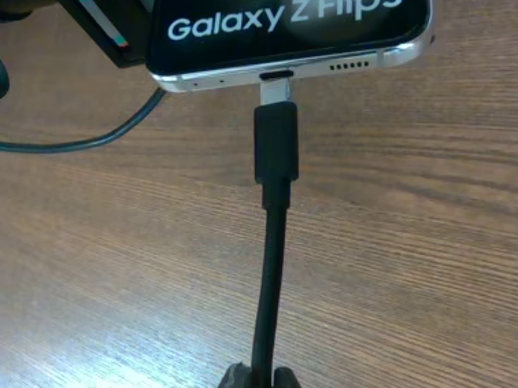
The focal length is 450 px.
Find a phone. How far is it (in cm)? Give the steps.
Position in the image: (245, 32)
Edge pixels: (151, 35), (432, 35)
Apparent size = 432 - 151 = 281 px
Actual size ≈ 6.9 cm
Depth = focal length × actual size / apparent size = 450 × 6.9 / 281 = 11.0 cm
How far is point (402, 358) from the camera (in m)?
0.207
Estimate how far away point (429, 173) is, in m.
0.215
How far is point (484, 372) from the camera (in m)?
0.188
